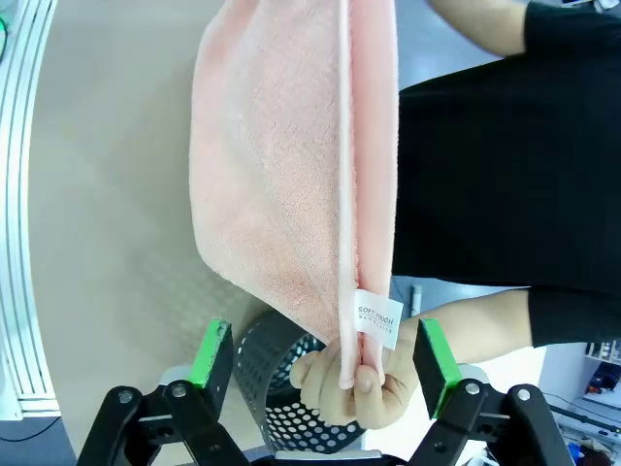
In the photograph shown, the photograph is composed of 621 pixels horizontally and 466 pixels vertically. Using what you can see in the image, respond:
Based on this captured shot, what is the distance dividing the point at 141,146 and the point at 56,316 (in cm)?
31.1

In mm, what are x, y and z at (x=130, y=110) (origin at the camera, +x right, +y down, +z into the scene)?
(-293, -209, 489)

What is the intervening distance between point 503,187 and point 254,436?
0.653 metres

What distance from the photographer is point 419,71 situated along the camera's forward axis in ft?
6.519

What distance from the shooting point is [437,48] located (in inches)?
81.52

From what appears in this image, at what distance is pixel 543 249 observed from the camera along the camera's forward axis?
0.406 metres

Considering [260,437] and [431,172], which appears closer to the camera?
[431,172]

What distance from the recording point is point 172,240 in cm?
54.6

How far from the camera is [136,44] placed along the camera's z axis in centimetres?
47.6

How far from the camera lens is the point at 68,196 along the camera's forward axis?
1.486 feet

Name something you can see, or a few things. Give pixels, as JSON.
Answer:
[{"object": "basket", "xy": [277, 388]}]

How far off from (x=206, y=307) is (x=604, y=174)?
63.0 centimetres

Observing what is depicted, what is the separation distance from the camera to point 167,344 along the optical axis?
21.73 inches

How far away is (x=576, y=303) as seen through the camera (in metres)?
0.385

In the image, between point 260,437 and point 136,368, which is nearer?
point 136,368

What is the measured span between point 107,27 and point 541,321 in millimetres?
824

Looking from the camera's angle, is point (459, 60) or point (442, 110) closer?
point (442, 110)

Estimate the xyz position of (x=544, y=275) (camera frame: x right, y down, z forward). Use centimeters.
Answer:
(32.8, 5.0, 41.9)
